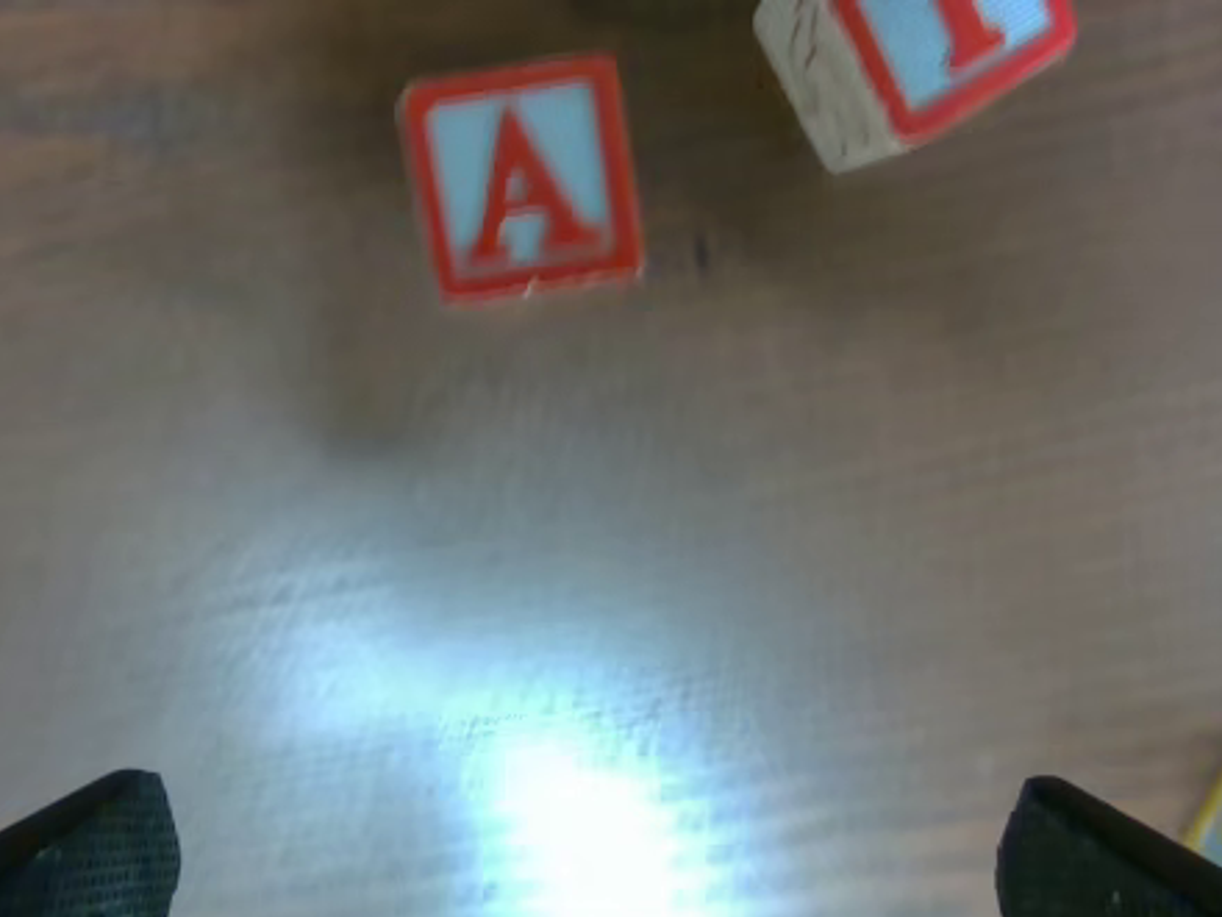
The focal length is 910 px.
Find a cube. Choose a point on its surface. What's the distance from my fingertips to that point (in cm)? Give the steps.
Where the fingertips would meet: pixel (570, 820), depth ≈ 9.5 cm
Cube: pixel (512, 129), depth ≈ 12.1 cm
Forward = object depth − fingertip depth = 12.1 − 9.5 = 2.6 cm
Right of the fingertips ≈ -0.8 cm
Down from the fingertips ≈ -8.4 cm
Distance = √(forward² + right² + down²) = √(2.6² + (-0.8)² + (-8.4)²) = 8.8 cm
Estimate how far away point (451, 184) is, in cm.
12.2
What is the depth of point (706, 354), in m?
0.161
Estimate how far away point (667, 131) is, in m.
0.152
